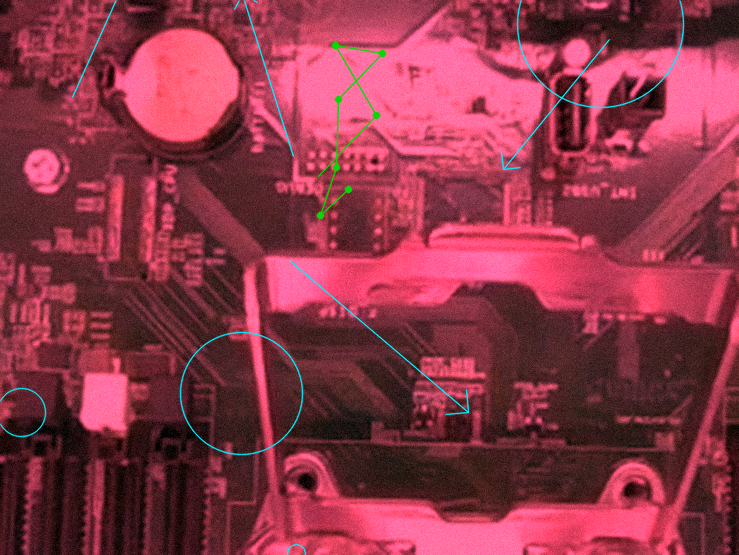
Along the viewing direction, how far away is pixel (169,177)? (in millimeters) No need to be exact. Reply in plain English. In this image, the depth of pixel (169,177) is roughly 186 mm.
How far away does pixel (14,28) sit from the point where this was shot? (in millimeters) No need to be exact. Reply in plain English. From where the picture was taken, pixel (14,28) is about 174 mm away.
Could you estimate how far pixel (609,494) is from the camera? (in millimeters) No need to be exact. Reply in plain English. From where the picture was taken, pixel (609,494) is about 174 mm away.
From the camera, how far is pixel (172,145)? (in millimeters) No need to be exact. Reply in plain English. In camera coordinates, pixel (172,145) has a depth of 181 mm.
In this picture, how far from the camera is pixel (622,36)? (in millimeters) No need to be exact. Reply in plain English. The distance from the camera to pixel (622,36) is 187 mm.
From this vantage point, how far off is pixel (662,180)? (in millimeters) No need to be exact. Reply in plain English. Measured from the camera, pixel (662,180) is 183 mm away.
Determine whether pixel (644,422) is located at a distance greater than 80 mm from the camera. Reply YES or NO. YES
